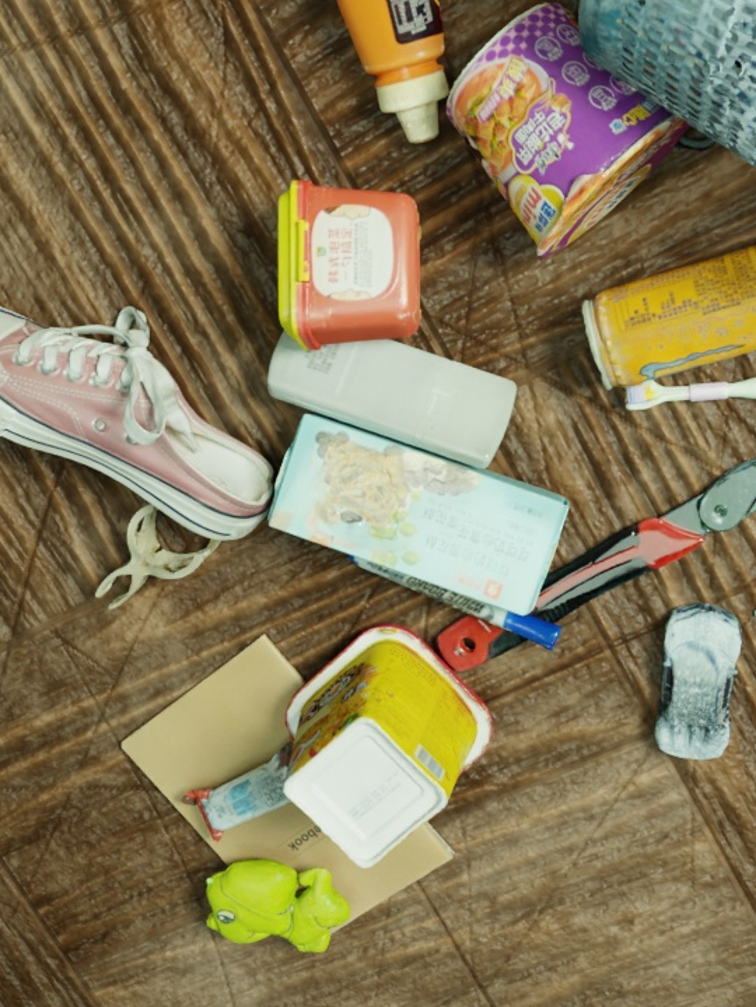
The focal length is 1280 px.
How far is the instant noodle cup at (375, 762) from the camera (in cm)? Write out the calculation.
Edges: (302, 813), (452, 671)
Physical size across the line of sight ≈ 13.1 cm
Size in the image = √((452 - 302)² + (813 - 671)²) = 207 px
Distance from the camera = focal length · physical size / size in the image = 1280 · 13.1 / 207 = 81.0 cm
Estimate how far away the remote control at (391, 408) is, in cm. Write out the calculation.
Edges: (273, 350), (506, 430)
Physical size across the line of sight ≈ 15.1 cm
Size in the image = √((506 - 273)² + (430 - 350)²) = 246 px
Distance from the camera = focal length · physical size / size in the image = 1280 · 15.1 / 246 = 78.6 cm
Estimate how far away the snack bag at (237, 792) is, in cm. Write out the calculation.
Edges: (184, 800), (290, 749)
Physical size across the line of sight ≈ 8.2 cm
Size in the image = √((290 - 184)² + (800 - 749)²) = 118 px
Distance from the camera = focal length · physical size / size in the image = 1280 · 8.2 / 118 = 88.9 cm
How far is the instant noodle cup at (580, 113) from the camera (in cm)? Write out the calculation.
Edges: (476, 52), (622, 198)
Physical size across the line of sight ≈ 11.2 cm
Size in the image = √((622 - 476)² + (198 - 52)²) = 206 px
Distance from the camera = focal length · physical size / size in the image = 1280 · 11.2 / 206 = 69.6 cm
